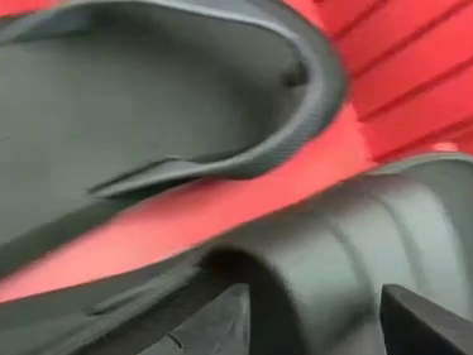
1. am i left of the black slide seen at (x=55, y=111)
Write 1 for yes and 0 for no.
0
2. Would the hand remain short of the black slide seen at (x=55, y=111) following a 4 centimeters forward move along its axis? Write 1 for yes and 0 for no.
1
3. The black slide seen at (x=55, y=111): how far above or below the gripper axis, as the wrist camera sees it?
Roughly 4.3 centimeters up.
